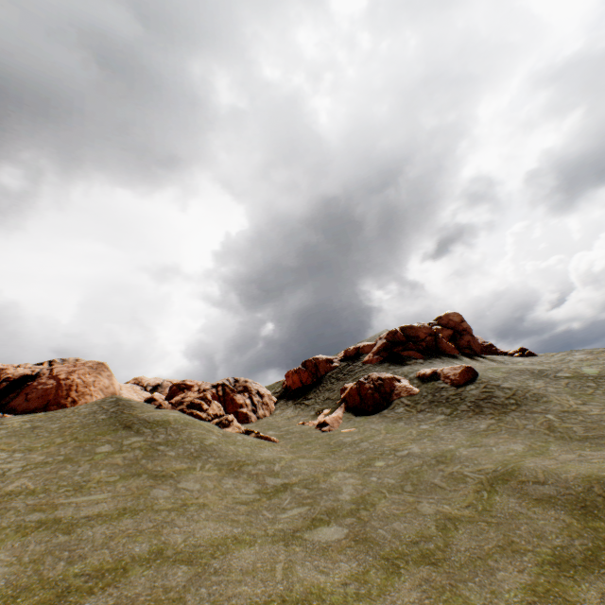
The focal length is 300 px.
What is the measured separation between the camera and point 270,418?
3347 cm

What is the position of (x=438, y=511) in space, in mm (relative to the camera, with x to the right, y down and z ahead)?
(5164, 7971, 11516)

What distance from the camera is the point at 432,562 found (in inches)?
353

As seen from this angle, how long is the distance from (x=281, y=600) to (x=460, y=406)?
1964 cm

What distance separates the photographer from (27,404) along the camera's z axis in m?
27.2

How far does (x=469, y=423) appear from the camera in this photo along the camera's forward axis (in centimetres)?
2041

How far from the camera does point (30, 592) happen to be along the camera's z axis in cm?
748

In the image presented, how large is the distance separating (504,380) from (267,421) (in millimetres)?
22219

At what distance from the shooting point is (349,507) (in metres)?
12.3

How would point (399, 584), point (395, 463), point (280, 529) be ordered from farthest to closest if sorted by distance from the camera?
point (395, 463), point (280, 529), point (399, 584)

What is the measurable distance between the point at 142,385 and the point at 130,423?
47689 mm

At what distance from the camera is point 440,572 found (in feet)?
28.2

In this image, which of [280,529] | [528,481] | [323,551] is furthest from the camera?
[528,481]

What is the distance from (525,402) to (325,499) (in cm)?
1674

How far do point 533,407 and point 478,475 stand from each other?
10179mm

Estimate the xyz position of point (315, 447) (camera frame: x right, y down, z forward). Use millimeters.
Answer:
(877, 9969, 20781)

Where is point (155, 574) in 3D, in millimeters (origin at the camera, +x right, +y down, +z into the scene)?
(-3990, 7377, 8211)

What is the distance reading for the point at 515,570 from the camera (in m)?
8.34

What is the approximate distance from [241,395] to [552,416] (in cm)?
2747

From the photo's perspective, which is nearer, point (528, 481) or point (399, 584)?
point (399, 584)

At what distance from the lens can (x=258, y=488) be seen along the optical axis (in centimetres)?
1429

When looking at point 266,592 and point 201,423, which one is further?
point 201,423

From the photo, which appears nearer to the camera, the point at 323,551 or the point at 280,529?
the point at 323,551
